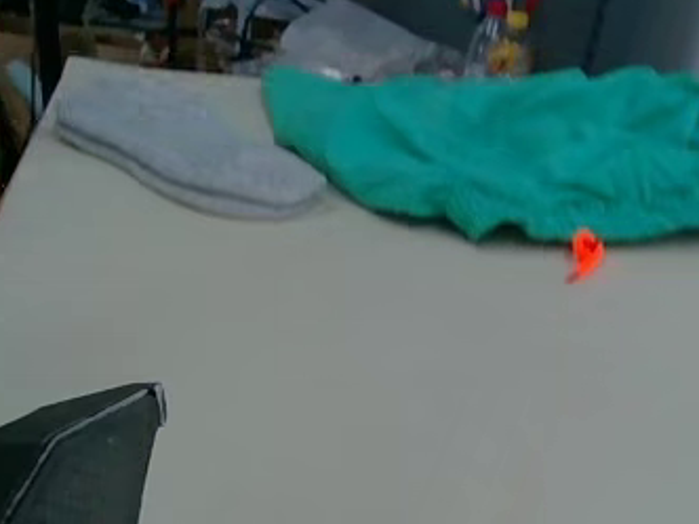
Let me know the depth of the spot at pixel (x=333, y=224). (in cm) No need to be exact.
45 cm.
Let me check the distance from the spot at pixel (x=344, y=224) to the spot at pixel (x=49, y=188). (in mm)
160 mm.
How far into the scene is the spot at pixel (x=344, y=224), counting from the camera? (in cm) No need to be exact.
45 cm.
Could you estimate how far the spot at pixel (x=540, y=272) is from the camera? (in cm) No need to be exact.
41 cm.
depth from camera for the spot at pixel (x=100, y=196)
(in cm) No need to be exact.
46 cm.
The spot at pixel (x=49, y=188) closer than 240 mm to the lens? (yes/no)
No.
